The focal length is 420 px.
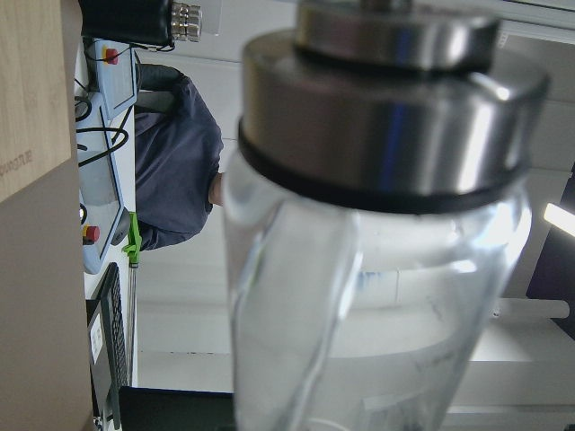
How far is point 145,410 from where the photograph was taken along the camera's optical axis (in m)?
0.691

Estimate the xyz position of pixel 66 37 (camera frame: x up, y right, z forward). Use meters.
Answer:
(0.181, -0.227, 0.422)

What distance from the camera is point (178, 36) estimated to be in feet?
1.953

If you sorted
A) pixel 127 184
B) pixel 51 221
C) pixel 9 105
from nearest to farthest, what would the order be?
pixel 9 105 → pixel 51 221 → pixel 127 184

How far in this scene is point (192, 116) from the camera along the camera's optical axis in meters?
1.512

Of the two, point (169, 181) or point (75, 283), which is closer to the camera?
point (75, 283)

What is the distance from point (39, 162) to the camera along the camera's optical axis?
37.2cm

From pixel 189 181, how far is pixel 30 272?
1.094 m

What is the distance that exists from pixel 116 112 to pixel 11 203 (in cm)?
57.3

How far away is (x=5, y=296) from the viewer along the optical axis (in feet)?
1.188

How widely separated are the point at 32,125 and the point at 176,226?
118.0cm

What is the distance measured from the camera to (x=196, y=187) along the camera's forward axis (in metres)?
1.493

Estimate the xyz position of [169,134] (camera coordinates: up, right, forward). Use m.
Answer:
(0.275, -0.409, 1.426)

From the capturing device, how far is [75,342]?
1.765ft

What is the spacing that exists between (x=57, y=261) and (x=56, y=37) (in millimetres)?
236

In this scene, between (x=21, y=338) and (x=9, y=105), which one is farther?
(x=21, y=338)

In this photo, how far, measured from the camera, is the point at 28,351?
409 millimetres

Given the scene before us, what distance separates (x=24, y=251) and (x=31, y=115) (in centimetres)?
12.8

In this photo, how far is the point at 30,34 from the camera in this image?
0.340m

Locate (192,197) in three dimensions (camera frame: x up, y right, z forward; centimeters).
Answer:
(5.9, -34.6, 149.7)

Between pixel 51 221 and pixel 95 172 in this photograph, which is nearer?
pixel 51 221

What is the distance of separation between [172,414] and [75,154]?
18.07 inches

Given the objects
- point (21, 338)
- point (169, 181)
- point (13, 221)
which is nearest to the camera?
point (13, 221)
